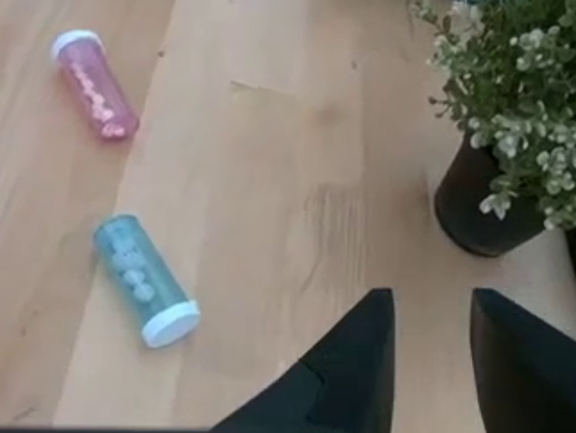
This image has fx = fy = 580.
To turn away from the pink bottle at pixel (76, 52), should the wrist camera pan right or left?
Right
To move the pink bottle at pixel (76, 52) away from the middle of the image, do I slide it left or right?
Left
